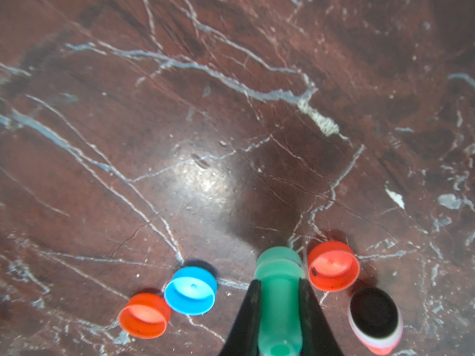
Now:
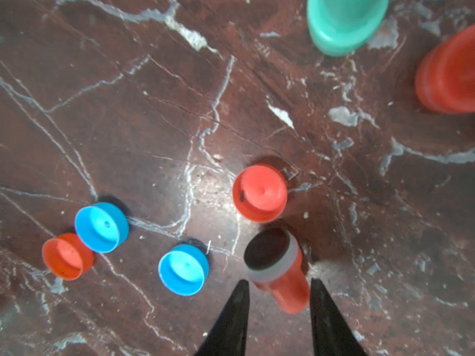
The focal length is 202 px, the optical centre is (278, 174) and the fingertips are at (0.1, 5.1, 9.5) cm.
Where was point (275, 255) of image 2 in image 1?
[390, 324]
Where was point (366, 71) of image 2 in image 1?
out of view
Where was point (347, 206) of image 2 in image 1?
[431, 267]
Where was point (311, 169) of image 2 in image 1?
[409, 240]
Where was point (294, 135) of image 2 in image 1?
[402, 214]
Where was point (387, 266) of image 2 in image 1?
[448, 306]
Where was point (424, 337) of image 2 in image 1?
[460, 349]
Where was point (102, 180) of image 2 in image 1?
[192, 247]
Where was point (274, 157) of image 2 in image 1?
[380, 230]
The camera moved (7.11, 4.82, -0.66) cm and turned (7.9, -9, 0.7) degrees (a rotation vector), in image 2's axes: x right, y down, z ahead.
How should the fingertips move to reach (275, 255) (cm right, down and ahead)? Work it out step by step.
Match in image 1: (390, 324)
Lens distortion: small
With the camera's turn undone = (390, 324) rotated by (-7.9, 9, -0.7) degrees = (458, 394)
Disparity in x = 458 - 275 = 183 px
Pixels from centre = 458 - 278 = 180 px
Depth = (focal length * move right - pixels from centre * move ahead) / disparity = (202 * 7.11 - 180 * (-0.66)) / 183 = (1436.22 - (-118.8)) / 183 = 1555.02 / 183 = 8.5 cm
Right of the camera: about -0.1 cm
Down from the camera: about 3.2 cm
From the fingertips = (right, down, depth) - fingertips = (-0.1, 3.2, 8.5) - (0.1, 5.1, 9.5) = (-0.2, -1.9, -1.0) cm
Would the fingertips close on that exact spot? no
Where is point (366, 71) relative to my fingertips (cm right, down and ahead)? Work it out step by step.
Match in image 1: out of view, so can't triangulate
Depth: about 8.4 cm
Right of the camera: about 3.7 cm
Down from the camera: about -4.0 cm
From the fingertips = (right, down, depth) - fingertips = (3.7, -4.0, 8.4) - (0.1, 5.1, 9.5) = (3.6, -9.1, -1.1) cm
Would the fingertips close on that exact spot? no
